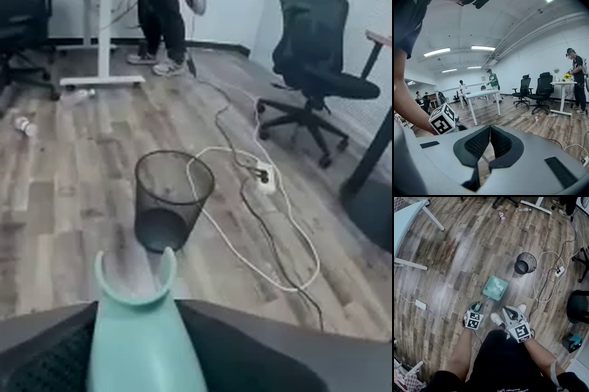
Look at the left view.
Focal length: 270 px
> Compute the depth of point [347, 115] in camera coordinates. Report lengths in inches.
84.7 in
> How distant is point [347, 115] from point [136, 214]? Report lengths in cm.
207.3 cm
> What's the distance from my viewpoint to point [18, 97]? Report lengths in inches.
55.0 in
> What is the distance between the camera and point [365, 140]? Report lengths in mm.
1977 mm
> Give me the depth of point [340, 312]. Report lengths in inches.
35.2 in
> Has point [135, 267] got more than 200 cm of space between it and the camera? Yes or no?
no
